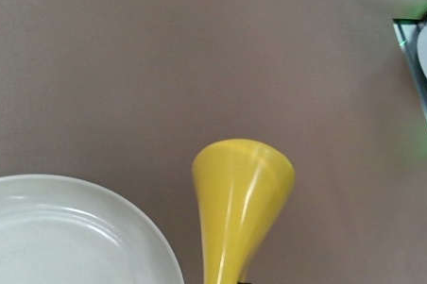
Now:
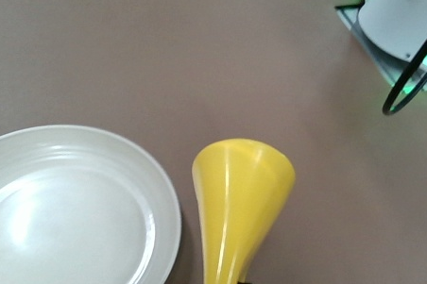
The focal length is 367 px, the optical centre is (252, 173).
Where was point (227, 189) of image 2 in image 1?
moved
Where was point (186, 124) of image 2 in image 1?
hidden
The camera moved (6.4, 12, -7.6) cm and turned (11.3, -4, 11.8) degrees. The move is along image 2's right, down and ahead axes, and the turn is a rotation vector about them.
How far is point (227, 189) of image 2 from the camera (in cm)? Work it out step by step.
Same point in image 1: it moved, so can't triangulate
Estimated depth ≈ 14.4 cm
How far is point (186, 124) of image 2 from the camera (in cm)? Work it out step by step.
Same point in image 1: hidden, so can't triangulate
Estimated depth ≈ 40.5 cm
